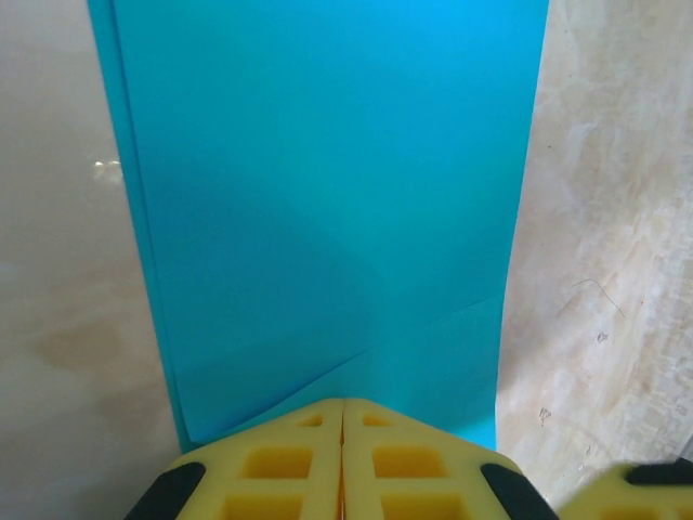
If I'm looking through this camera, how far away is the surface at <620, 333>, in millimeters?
215 mm

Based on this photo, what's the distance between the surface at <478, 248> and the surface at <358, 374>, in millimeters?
48 mm

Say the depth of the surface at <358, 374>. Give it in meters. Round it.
0.10 m

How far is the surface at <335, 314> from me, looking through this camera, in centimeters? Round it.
9 cm

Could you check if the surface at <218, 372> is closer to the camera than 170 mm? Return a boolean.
True

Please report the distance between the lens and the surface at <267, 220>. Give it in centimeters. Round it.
7 cm

